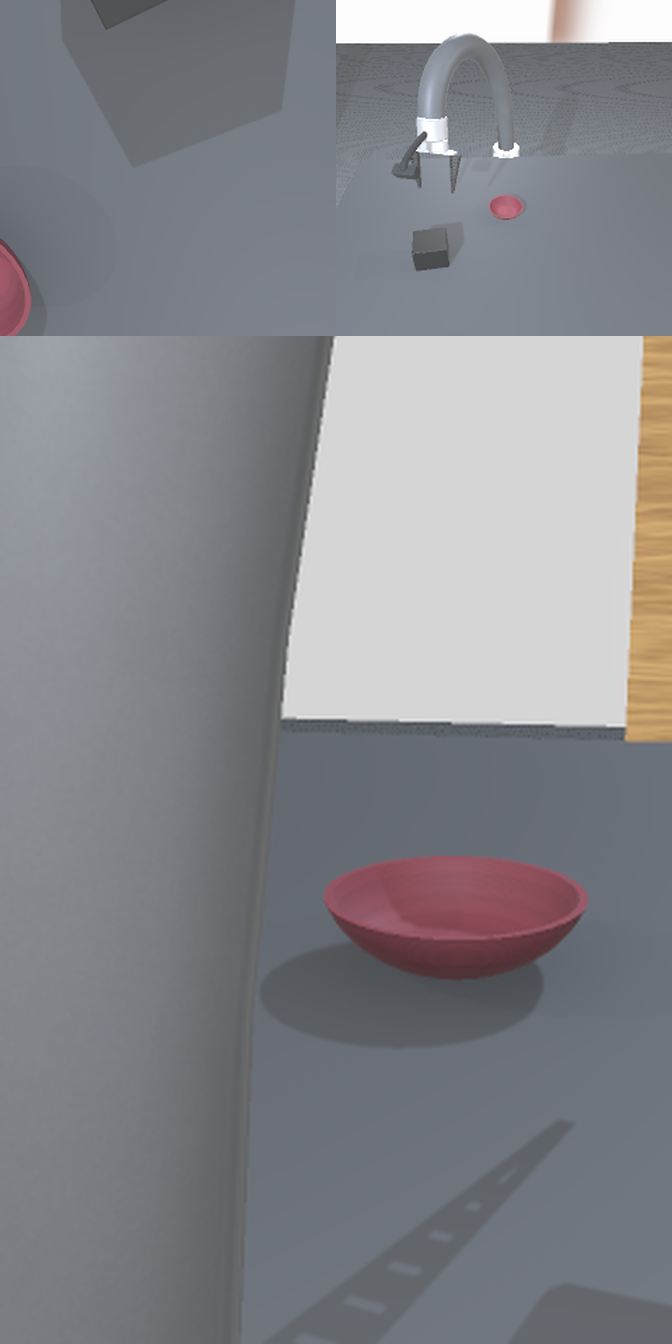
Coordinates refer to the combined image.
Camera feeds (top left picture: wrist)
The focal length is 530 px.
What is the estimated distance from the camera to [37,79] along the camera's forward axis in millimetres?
260

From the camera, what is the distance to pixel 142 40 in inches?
9.66

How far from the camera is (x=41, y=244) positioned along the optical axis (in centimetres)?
30.4

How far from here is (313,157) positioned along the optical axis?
10.27 inches

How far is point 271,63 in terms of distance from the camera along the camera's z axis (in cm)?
24.3

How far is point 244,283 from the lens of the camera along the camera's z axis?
0.30m
